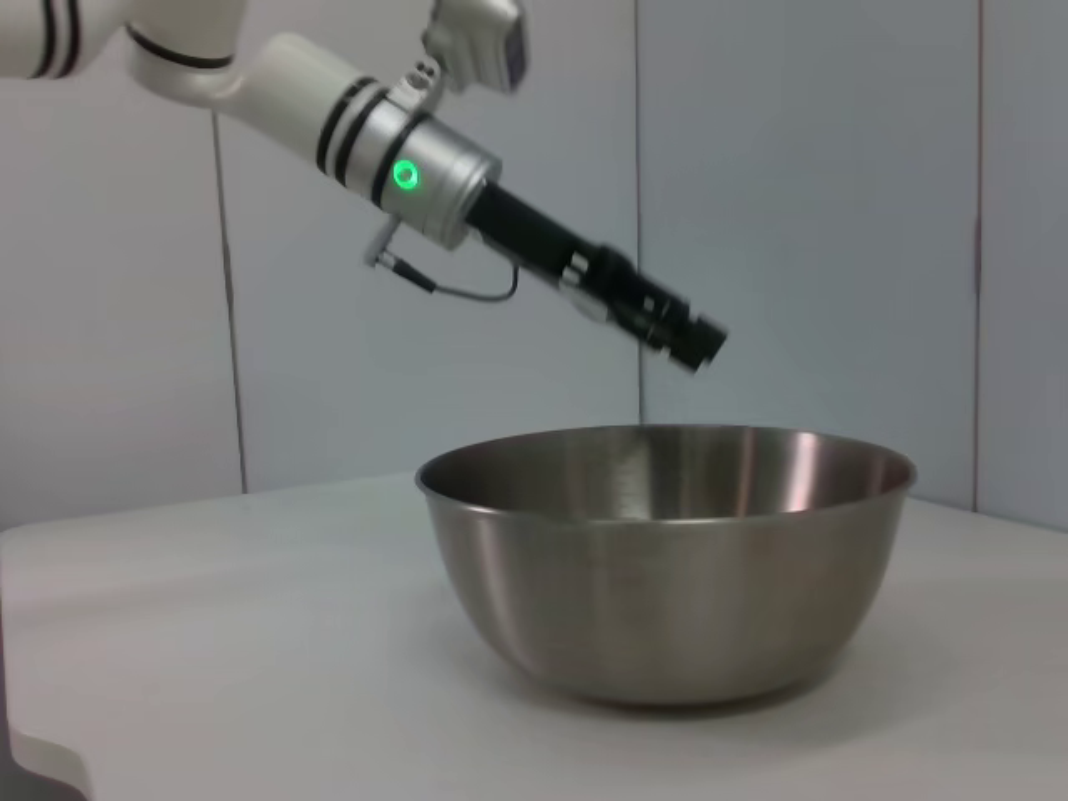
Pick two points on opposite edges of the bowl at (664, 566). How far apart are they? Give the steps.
Physical size: about 17.8 cm
Edges: (446, 565), (886, 565)
Size in the image = 886 - 446 = 440 px
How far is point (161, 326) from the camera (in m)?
0.81
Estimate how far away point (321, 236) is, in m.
0.85
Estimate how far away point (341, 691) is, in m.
0.45
